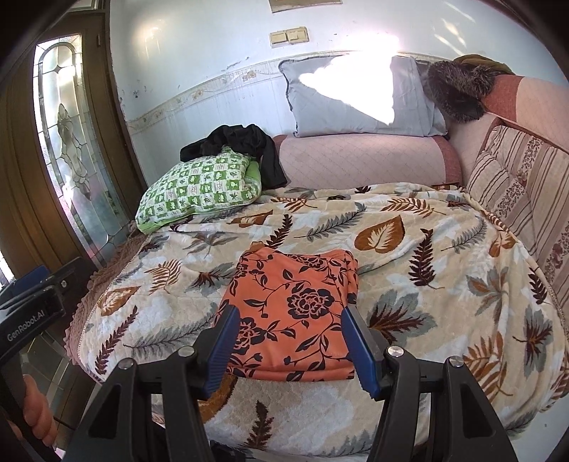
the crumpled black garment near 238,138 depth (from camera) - 75 centimeters
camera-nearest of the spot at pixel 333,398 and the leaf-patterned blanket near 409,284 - the spot at pixel 333,398
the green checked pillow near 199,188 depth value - 67 centimeters
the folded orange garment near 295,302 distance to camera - 35 centimeters
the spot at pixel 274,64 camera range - 72 centimeters
